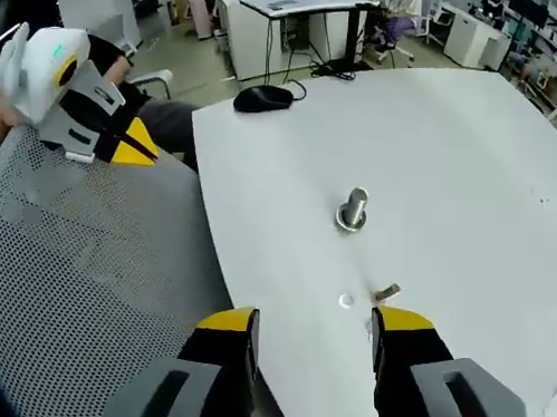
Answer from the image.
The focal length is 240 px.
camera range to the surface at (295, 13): 14 inches
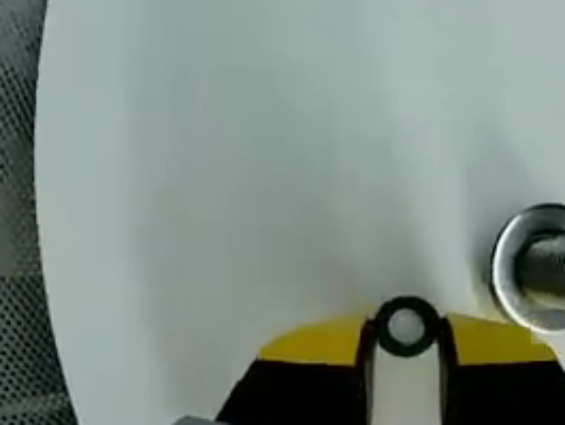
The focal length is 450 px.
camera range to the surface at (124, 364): 6 inches
